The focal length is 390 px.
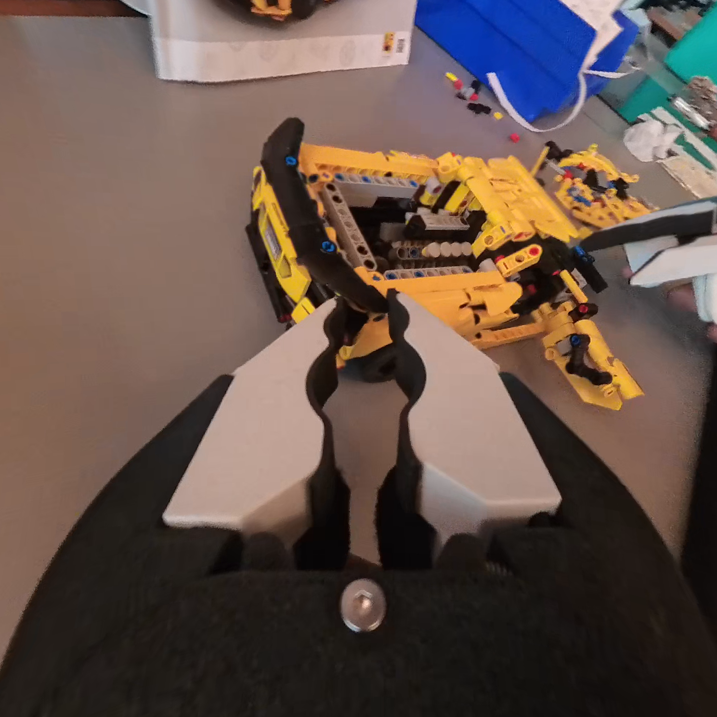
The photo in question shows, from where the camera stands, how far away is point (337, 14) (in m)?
0.304

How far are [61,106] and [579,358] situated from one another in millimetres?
320

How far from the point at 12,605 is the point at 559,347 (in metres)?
0.256

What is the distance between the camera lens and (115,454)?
150 mm

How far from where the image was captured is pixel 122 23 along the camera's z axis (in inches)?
10.29

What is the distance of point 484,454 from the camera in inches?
2.95

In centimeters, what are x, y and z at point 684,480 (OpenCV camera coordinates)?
(21.5, 8.0, 25.2)

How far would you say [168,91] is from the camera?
0.812 feet

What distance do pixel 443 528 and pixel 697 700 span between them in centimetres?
3.7

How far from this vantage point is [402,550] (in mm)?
170

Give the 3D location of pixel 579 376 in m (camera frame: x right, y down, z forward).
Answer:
(0.131, 0.010, 0.225)

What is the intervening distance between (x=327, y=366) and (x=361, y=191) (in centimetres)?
12.3

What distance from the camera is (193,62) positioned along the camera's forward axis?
249 millimetres

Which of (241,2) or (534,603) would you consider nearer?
(534,603)

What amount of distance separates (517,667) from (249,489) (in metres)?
0.046

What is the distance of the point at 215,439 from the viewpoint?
80mm

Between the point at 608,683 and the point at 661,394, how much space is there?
1.034ft

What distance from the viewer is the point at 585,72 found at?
0.469 metres

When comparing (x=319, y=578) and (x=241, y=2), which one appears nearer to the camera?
(x=319, y=578)

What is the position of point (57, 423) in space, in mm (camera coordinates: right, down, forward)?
(-110, 23, 148)
